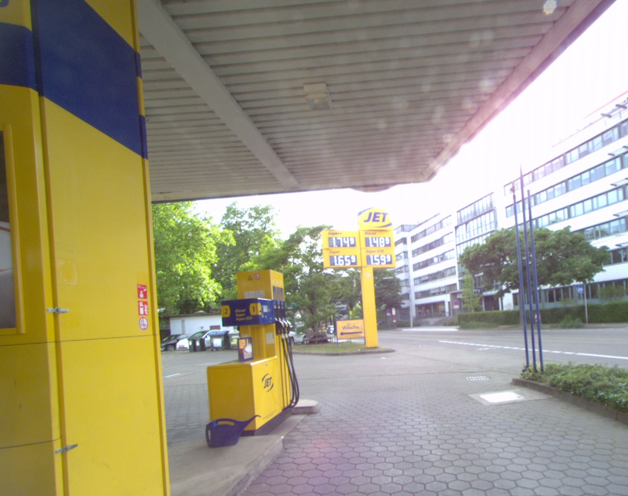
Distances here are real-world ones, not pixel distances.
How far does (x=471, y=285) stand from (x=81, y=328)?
50.7 metres

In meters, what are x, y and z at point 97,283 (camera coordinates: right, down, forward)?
(-1.29, 0.25, 2.69)

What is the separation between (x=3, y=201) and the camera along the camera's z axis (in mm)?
2292

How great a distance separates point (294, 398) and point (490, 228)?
54.8 m

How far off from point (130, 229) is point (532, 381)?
7569 millimetres

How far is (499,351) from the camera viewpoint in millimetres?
16058

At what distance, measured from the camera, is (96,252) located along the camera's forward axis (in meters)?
2.73

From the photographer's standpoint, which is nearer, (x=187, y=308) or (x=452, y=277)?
(x=452, y=277)

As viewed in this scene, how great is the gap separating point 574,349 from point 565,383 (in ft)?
33.1

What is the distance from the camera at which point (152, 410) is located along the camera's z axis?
2.88 meters

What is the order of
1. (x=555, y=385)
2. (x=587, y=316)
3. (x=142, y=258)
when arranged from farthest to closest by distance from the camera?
(x=587, y=316), (x=555, y=385), (x=142, y=258)

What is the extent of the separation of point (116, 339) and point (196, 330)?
1499 inches

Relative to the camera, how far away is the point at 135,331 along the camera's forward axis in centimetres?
289

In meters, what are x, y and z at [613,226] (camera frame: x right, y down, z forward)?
(30.86, -2.70, 34.00)

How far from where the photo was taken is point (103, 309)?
269 centimetres

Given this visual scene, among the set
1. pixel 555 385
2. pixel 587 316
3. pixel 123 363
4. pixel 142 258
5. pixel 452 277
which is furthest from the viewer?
pixel 452 277

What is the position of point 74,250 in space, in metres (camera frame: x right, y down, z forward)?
(-1.33, 0.05, 2.57)

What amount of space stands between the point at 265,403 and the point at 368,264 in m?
16.3

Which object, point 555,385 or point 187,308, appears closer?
point 555,385

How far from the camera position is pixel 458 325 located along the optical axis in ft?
159

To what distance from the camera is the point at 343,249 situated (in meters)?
20.8

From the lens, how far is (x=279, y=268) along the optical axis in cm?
2792

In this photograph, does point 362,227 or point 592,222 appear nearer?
point 362,227
